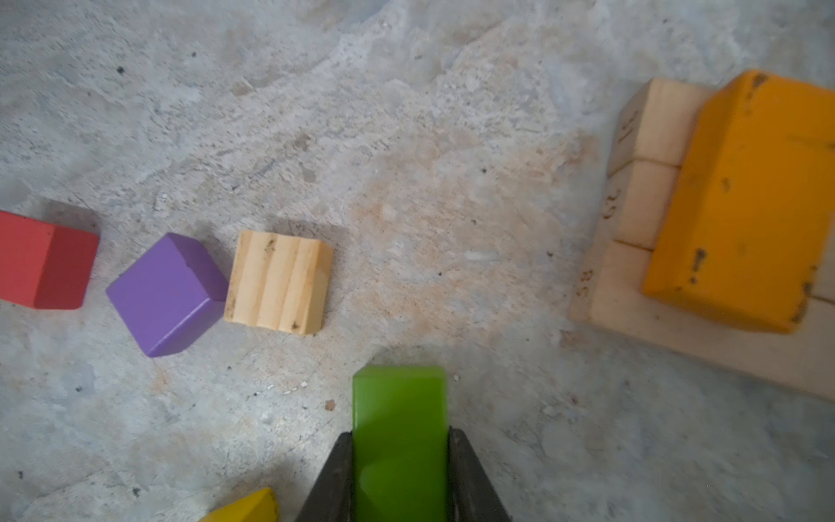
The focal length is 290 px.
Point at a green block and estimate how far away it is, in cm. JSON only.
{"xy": [401, 426], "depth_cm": 8.8}
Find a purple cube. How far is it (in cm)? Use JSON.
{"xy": [166, 296], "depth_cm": 10.1}
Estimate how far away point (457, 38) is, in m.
0.11
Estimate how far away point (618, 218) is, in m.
0.09
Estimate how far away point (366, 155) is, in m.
0.11
